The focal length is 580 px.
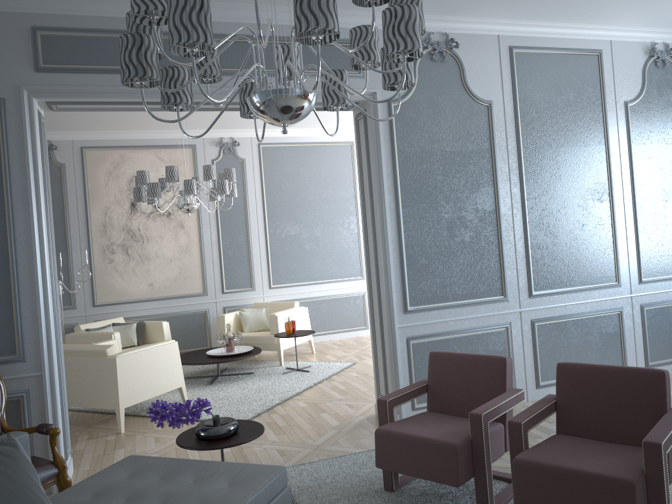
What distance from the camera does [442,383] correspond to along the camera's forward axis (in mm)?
3049

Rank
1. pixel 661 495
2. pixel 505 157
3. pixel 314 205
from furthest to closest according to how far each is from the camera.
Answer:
pixel 314 205
pixel 505 157
pixel 661 495

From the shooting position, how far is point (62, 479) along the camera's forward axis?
9.23 feet

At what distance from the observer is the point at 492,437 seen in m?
2.69

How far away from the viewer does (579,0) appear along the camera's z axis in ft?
12.8

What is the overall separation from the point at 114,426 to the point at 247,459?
148 cm

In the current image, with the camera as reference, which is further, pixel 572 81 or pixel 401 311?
pixel 572 81

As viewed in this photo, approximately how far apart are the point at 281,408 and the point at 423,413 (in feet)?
5.96

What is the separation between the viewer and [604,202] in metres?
4.48

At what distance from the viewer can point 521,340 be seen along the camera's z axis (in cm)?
421

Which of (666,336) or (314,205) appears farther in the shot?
(314,205)

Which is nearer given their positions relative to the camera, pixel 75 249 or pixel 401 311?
pixel 401 311

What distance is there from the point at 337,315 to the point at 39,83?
16.5 ft

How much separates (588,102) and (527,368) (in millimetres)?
2078

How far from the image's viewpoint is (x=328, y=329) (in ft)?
24.8

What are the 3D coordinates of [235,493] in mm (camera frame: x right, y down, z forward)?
(-365, 917, 2124)

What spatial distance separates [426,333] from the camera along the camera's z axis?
3.97 m

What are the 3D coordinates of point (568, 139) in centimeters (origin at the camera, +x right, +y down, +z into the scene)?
(175, -77, 438)

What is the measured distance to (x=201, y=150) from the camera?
23.3 feet

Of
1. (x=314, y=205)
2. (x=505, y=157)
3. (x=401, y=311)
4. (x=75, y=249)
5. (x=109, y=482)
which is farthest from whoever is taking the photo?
(x=314, y=205)

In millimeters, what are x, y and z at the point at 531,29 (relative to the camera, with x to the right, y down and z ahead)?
(1439, -1568, 4290)

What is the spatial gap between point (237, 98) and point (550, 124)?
232cm

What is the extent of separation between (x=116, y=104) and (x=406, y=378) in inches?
99.2
